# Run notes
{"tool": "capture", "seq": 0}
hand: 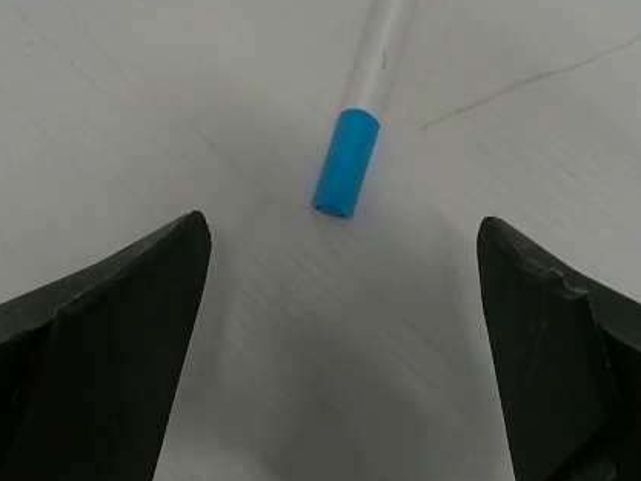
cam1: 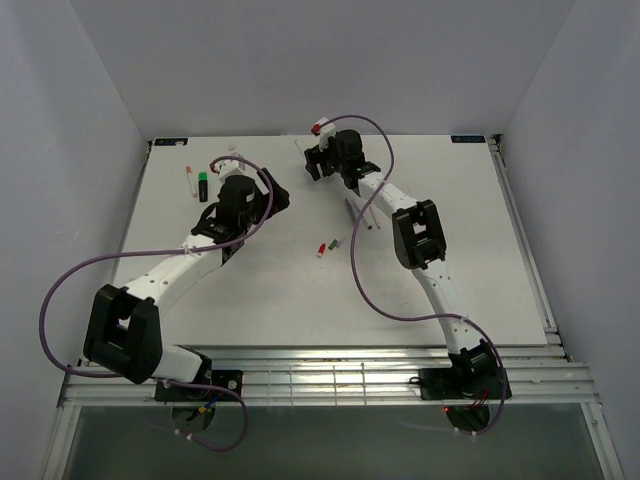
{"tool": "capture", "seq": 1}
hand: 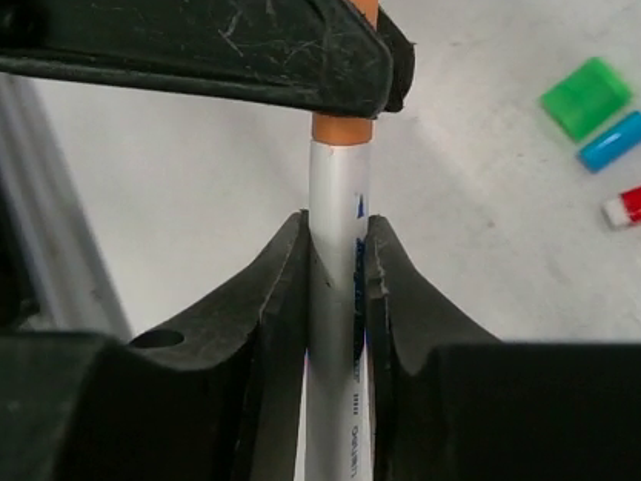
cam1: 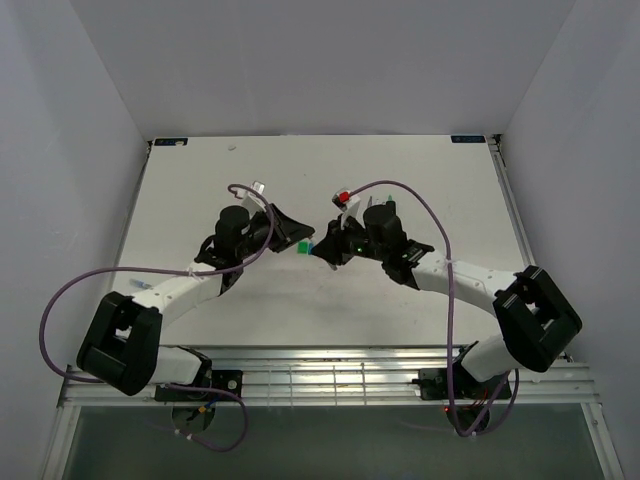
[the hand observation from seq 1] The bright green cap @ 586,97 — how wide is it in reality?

about 3 cm

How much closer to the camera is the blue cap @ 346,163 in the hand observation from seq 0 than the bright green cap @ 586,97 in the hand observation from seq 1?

9 cm

